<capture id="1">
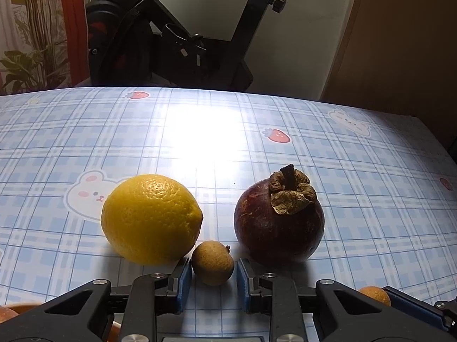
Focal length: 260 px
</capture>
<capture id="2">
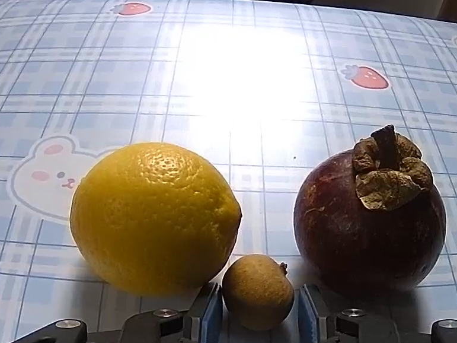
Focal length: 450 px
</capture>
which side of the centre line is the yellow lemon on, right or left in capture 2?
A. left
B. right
A.
